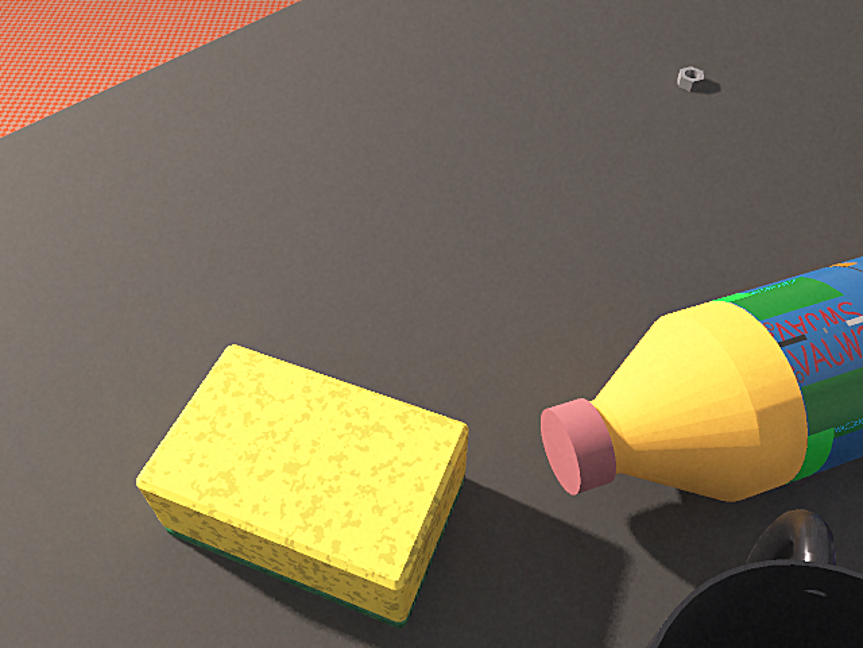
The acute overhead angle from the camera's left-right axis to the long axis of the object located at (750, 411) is 20 degrees.
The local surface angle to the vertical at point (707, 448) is 29 degrees.
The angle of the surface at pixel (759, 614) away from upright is 1 degree.
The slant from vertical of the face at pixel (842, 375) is 59 degrees.
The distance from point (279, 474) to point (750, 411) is 15 centimeters.
